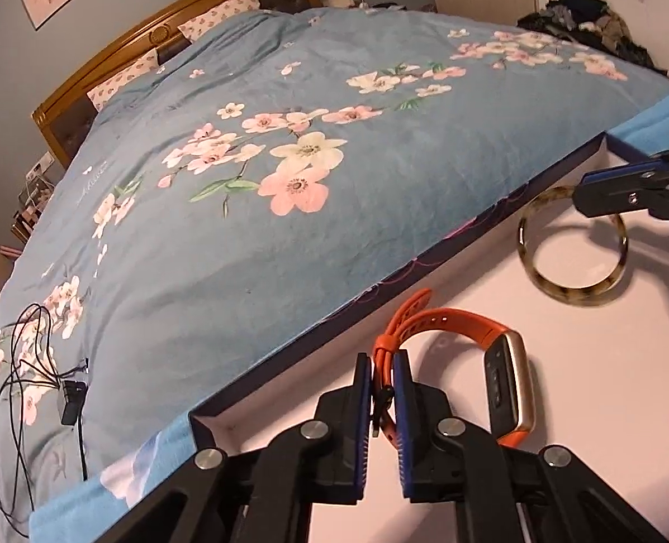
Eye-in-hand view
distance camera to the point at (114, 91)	132cm
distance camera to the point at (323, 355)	15cm
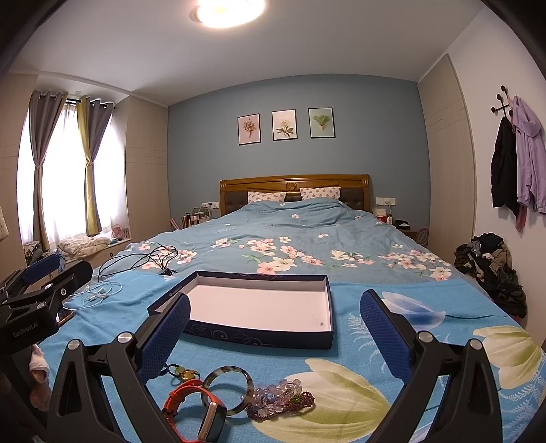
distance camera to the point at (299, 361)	23cm
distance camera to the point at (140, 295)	39cm
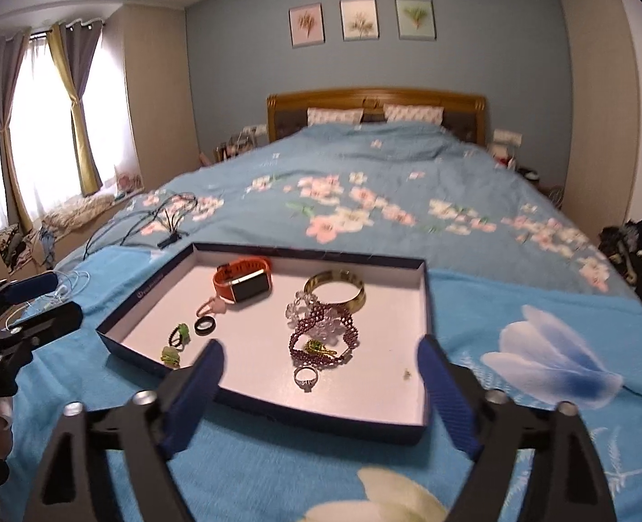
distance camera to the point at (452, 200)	81cm
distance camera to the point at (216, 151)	233cm
